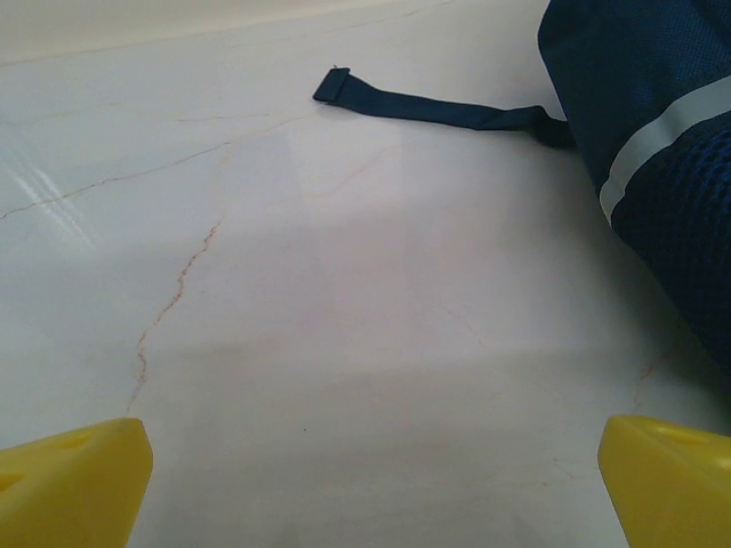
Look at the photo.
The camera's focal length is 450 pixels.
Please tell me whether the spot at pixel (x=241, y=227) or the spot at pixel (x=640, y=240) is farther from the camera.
The spot at pixel (x=241, y=227)

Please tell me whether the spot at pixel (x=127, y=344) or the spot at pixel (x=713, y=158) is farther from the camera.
The spot at pixel (x=127, y=344)

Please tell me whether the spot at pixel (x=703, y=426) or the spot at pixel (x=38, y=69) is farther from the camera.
The spot at pixel (x=38, y=69)

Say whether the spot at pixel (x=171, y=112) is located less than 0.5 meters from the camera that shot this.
Yes

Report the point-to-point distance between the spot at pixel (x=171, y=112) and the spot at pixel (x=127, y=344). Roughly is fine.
0.18 meters

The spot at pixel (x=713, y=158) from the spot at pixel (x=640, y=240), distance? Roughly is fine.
0.03 meters

